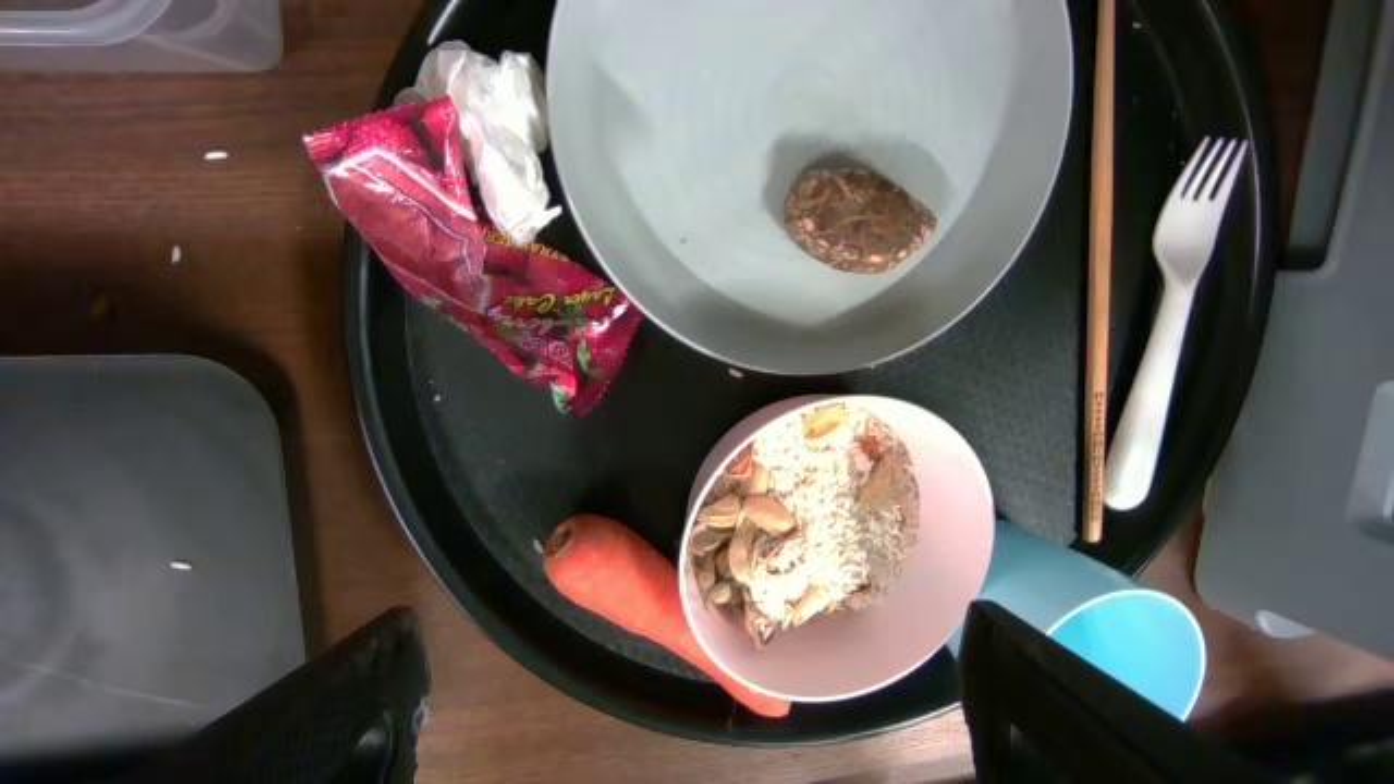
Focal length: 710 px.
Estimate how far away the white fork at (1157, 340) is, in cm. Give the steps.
Physical span ≈ 16.0 cm
Endpoints: (1109, 507), (1215, 141)
Span in pixels = sqrt((1215 - 1109)^2 + (507 - 141)^2) = 381 px
Distance = focal length * physical span / span in pixels = 710 * 16.0 / 381 = 29.8 cm
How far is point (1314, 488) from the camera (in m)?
0.29
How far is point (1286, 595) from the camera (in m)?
0.30
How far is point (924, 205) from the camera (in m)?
0.26
